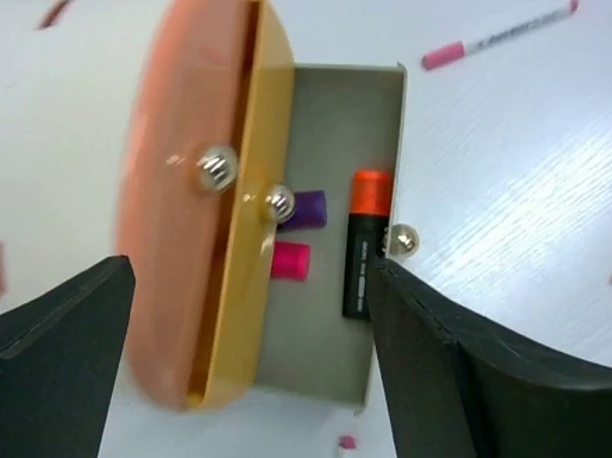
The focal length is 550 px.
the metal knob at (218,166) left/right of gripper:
Left.
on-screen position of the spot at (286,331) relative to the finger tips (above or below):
Below.
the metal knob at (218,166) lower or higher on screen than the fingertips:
Higher.
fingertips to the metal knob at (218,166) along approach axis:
0.083 meters.
